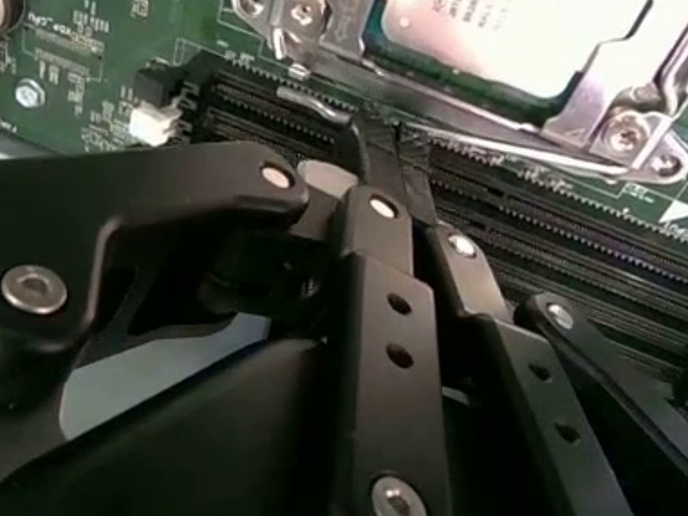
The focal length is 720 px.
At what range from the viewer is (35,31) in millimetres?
168

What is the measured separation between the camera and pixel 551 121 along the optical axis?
5.61 inches

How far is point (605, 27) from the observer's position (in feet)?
0.424

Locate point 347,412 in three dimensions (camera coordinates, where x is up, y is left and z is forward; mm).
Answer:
(-15, 0, 72)

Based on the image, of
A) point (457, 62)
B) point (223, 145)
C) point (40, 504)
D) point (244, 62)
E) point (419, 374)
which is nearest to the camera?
point (40, 504)

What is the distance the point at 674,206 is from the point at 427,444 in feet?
0.357

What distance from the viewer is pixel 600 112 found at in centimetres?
13.9

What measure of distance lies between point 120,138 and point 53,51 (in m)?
0.027

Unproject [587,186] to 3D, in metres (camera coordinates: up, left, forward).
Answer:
(0.016, -0.053, 0.158)

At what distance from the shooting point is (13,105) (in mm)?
185

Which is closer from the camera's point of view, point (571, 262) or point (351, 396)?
point (351, 396)

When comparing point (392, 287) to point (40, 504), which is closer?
point (40, 504)

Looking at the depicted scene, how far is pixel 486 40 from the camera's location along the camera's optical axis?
0.135 meters

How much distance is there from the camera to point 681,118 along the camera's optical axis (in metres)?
0.144

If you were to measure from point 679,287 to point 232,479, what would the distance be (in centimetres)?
13.3

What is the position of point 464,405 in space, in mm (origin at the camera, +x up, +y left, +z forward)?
(-19, -16, 95)

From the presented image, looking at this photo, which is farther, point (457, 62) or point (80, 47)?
point (80, 47)

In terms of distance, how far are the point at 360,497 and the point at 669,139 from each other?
114 millimetres

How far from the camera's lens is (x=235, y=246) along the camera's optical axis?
0.106 m

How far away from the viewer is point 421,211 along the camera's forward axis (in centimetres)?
12.9

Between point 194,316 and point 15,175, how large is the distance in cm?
3.5

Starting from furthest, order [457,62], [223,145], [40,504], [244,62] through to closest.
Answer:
[244,62], [457,62], [223,145], [40,504]

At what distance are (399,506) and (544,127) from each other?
3.90 inches
